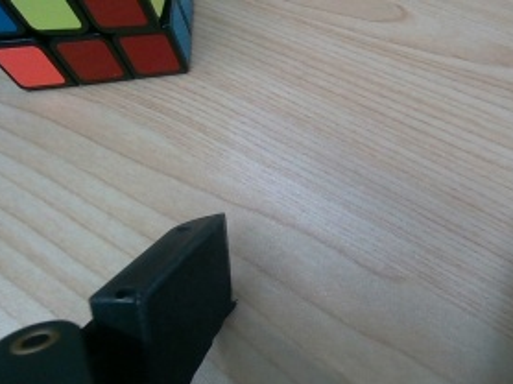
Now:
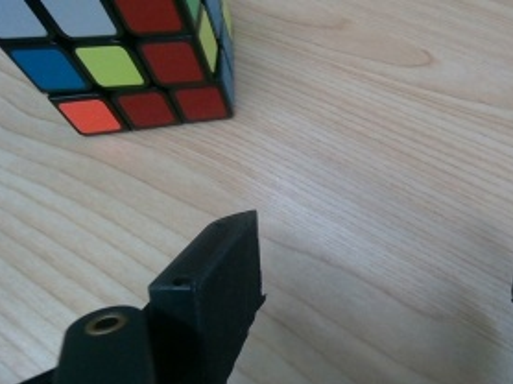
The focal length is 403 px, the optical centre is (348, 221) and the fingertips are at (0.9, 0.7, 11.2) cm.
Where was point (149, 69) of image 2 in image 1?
[86, 10]
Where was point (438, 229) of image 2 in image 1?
[402, 187]
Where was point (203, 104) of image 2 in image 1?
[154, 56]
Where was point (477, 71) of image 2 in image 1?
[453, 25]
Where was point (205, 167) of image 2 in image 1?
[155, 122]
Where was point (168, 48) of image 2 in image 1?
out of view
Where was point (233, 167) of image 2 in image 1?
[184, 122]
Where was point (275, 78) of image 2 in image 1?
[237, 33]
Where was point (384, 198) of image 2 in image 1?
[344, 153]
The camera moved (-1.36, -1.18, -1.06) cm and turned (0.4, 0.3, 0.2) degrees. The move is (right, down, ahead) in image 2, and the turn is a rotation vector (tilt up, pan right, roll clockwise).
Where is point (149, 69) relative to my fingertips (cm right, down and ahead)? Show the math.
Match in image 1: (86, 10)
Lens distortion: small
Corrected for the turn = (86, 10) rotated by (-0.4, -0.3, -0.2) degrees = (83, 14)
Disparity in x = 83 − 149 = -66 px
Pixels from centre = 83 − 348 = -265 px
Depth = (focal length × move right − pixels from centre × move ahead) ÷ disparity = (403 × (-1.36) − (-265) × (-1.06)) ÷ (-66) = (-548.08 − 280.9) ÷ (-66) = -828.98 ÷ (-66) = 12.6 cm
Right of the camera = (x − centre x) × depth ÷ focal length = (149 − 348) × 12.6 ÷ 403 = -6.2 cm
Down from the camera = (y − centre y) × depth ÷ focal length = (69 − 221) × 12.6 ÷ 403 = -4.8 cm
Offset = (right, down, depth) − fingertips = (-6.2, -4.8, 12.6) − (0.9, 0.7, 11.2) = (-7.1, -5.5, 1.4) cm
Is that point where the fingertips would close? no
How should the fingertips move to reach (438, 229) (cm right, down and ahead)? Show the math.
Match in image 1: (402, 187)
Lens distortion: small
Corrected for the turn = (402, 187) rotated by (-0.4, -0.3, -0.2) degrees = (400, 190)
Disparity in y = 190 − 229 = -39 px
Pixels from centre = 190 − 221 = -31 px
Depth = (focal length × move down − pixels from centre × move ahead) ÷ disparity = (403 × (-1.18) − (-31) × (-1.06)) ÷ (-39) = (-475.54 − 32.86) ÷ (-39) = -508.4 ÷ (-39) = 13.0 cm
Right of the camera = (x − centre x) × depth ÷ focal length = (438 − 348) × 13.0 ÷ 403 = 2.9 cm
Down from the camera = (y − centre y) × depth ÷ focal length = (229 − 221) × 13.0 ÷ 403 = 0.3 cm
Offset = (right, down, depth) − fingertips = (2.9, 0.3, 13.0) − (0.9, 0.7, 11.2) = (2.0, -0.4, 1.8) cm
Is that point where the fingertips would close? no
